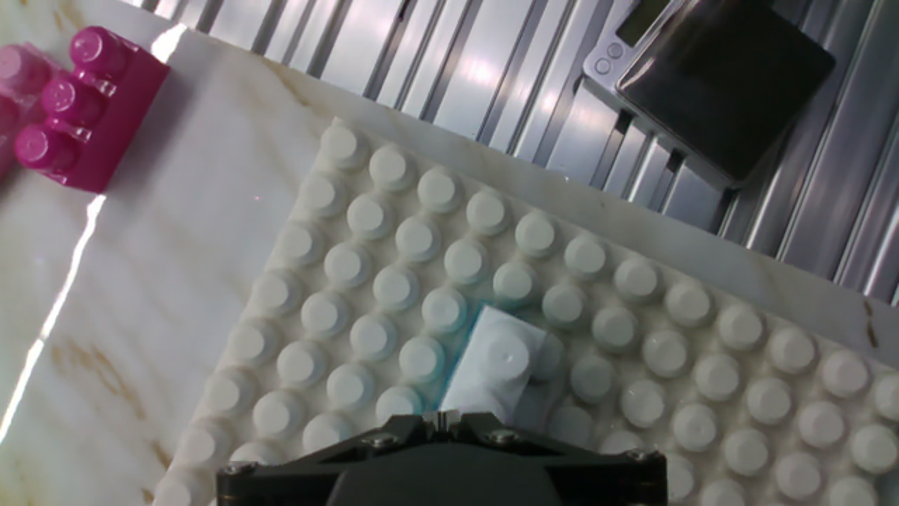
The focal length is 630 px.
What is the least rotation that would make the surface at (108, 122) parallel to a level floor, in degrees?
~85°
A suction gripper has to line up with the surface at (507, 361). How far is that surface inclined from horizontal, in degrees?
~6°
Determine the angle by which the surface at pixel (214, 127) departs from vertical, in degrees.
~90°
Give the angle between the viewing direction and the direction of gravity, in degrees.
~3°
